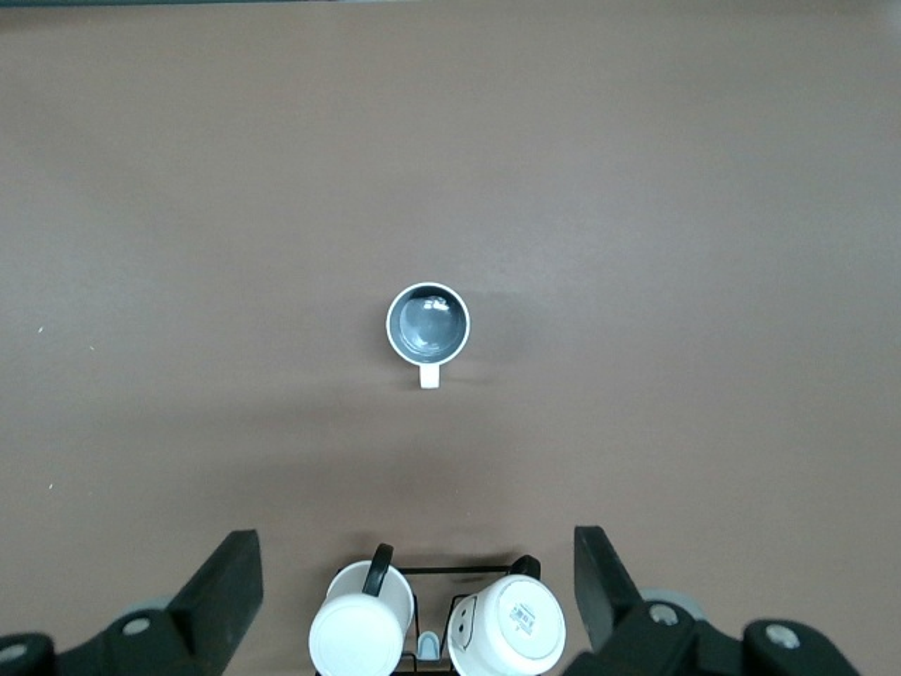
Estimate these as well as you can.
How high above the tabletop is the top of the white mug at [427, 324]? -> Approximately 5.9 centimeters.
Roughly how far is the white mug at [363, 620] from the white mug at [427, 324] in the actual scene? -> Approximately 30.6 centimeters.
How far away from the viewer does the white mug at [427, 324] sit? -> Approximately 61.9 centimeters.
